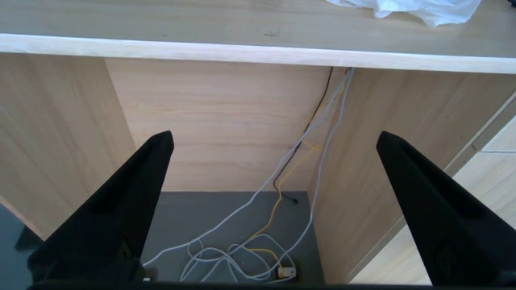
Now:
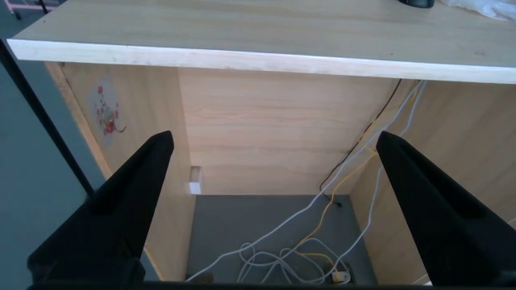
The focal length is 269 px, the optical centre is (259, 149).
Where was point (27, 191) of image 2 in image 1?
out of view
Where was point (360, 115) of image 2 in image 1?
[300, 110]
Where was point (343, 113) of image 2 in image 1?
[282, 108]
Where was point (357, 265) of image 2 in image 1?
[306, 261]
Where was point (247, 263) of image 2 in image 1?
[194, 259]
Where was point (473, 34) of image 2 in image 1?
[276, 17]
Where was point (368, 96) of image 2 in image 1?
[303, 90]
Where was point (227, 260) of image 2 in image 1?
[175, 254]
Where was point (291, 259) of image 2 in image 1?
[238, 255]
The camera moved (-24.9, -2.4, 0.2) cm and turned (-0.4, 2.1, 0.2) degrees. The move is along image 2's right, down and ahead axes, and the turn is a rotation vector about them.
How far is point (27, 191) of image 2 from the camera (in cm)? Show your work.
In image 1: out of view, so can't triangulate
Depth by eye ≈ 116.8 cm
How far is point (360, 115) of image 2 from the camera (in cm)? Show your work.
In image 1: (300, 110)
Lens distortion: small
Without the rotation = (300, 110) rotated by (0.4, -2.1, -0.2) degrees = (290, 108)
Shift in x = 290 - 360 = -70 px
Pixels from centre = 290 - 259 = 31 px
Depth = (focal length × move right - pixels from centre × move ahead) / shift = (269 × (-24.9) - 31 × 0.2) / (-70) = (-6698.1 - 6.2) / (-70) = -6704.3 / (-70) = 95.8 cm
